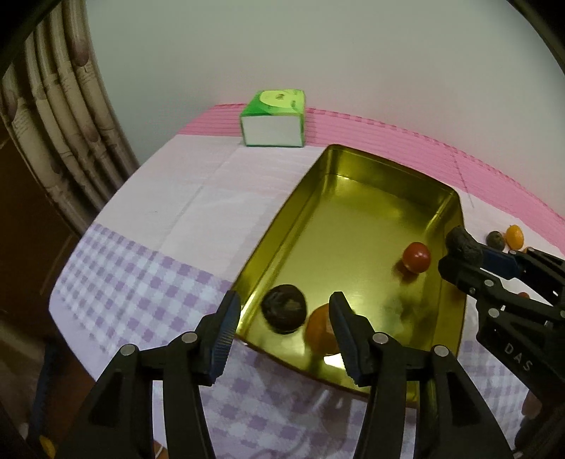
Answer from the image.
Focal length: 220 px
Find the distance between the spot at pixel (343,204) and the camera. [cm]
Approximately 24.8 cm.

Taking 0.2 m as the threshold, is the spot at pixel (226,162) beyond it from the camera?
Yes.

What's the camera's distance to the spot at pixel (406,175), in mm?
Approximately 224 mm.

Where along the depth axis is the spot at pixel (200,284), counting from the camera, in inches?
Approximately 7.8 in.

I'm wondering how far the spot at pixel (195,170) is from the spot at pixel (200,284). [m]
Approximately 0.192 m.

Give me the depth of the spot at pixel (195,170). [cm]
Approximately 30.4 cm.

